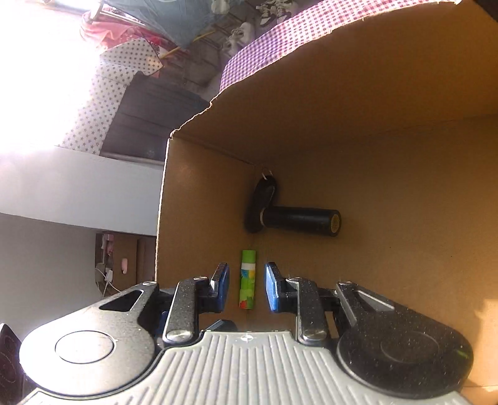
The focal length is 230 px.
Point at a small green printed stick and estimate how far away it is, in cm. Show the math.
Location: (248, 279)
Edges: (246, 309), (249, 249)
Size in the image = √((249 - 246)² + (309 - 249)²) = 60 px
Real size ≈ 6.5 cm
Depth = focal length · real size / size in the image = 230 · 6.5 / 60 = 24.9 cm
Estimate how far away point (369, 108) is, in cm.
14.0
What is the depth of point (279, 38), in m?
0.279
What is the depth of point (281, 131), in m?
0.194
